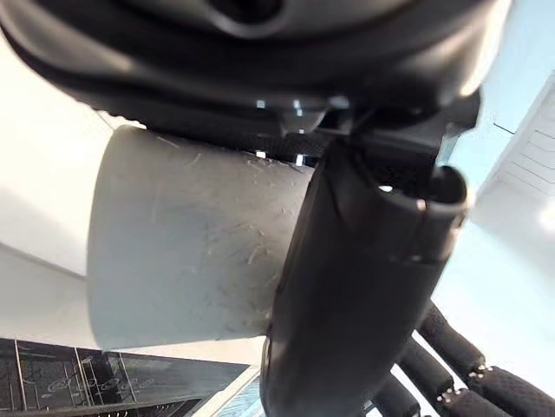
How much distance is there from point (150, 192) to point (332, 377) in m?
0.07

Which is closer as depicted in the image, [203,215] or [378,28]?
[378,28]

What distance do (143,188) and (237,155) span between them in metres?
0.03

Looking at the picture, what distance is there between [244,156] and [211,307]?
47mm

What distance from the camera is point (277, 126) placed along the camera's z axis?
0.06 meters

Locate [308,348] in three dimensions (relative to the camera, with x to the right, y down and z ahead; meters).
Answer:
(0.005, 0.033, 0.067)

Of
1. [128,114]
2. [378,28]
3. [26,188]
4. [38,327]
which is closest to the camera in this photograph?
[378,28]

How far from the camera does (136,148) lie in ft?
0.24

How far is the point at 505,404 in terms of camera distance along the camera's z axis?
0.393 feet

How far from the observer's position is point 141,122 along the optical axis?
69mm

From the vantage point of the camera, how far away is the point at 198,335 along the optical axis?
0.08m

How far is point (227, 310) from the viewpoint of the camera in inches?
3.17

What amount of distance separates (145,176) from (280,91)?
48 mm

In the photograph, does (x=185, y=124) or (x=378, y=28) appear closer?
(x=378, y=28)

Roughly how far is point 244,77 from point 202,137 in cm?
3.5

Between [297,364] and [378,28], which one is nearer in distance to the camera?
[378,28]

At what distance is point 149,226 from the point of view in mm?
74

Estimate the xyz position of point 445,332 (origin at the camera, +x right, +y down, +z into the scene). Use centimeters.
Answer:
(8.7, 6.4, 14.7)

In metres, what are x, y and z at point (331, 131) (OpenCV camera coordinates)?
(0.010, -0.020, 0.060)

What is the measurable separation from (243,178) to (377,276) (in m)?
0.05

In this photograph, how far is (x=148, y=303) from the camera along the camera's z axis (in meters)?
0.08

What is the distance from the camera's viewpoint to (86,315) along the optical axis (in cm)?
12.0

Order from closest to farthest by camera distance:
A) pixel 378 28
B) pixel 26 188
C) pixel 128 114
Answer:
pixel 378 28, pixel 128 114, pixel 26 188
